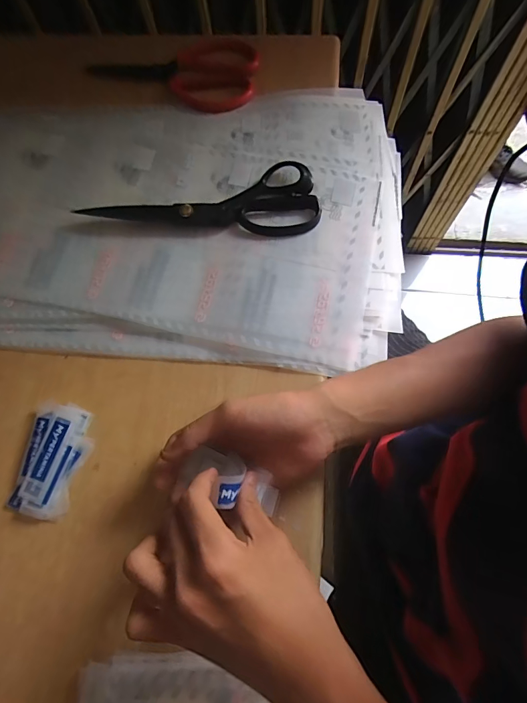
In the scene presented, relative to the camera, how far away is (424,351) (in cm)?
32.4

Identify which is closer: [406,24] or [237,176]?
[237,176]

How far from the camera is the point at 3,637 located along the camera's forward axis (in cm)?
29.3

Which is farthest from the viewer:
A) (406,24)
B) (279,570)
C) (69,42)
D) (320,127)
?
(406,24)

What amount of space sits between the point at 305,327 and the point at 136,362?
0.530 feet

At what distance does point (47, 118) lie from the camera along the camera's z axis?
442 millimetres

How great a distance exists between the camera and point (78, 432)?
0.336 meters

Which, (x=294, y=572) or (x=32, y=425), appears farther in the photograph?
(x=32, y=425)

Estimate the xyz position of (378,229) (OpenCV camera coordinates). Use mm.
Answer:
(118, -125, 392)

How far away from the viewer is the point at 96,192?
40.2 cm

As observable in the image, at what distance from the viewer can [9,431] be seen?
34.1 centimetres

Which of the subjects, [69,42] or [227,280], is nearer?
[227,280]

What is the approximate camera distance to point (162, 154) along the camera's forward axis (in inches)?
16.42

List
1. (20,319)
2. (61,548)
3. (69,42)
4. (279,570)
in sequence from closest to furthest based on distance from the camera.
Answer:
1. (279,570)
2. (61,548)
3. (20,319)
4. (69,42)

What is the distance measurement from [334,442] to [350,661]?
12.4 cm

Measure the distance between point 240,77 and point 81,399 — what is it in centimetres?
40.3

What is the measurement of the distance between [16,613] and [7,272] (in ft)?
0.991

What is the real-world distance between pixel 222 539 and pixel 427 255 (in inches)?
48.57

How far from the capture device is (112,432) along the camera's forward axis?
339mm

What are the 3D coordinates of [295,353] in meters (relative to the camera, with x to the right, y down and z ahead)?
(0.029, 0.002, 0.350)

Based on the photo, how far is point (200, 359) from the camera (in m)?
0.355

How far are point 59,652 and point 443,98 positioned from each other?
3.369 feet

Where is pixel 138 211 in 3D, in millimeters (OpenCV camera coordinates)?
(-127, -141, 388)
